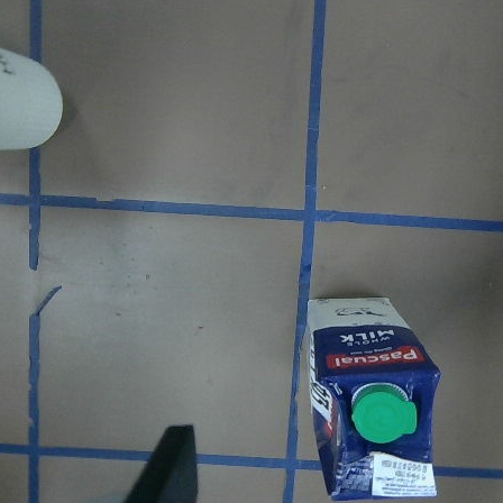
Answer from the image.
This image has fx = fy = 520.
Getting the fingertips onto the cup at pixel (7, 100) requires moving 22.7 centimetres left, 14.1 centimetres up and 21.7 centimetres forward.
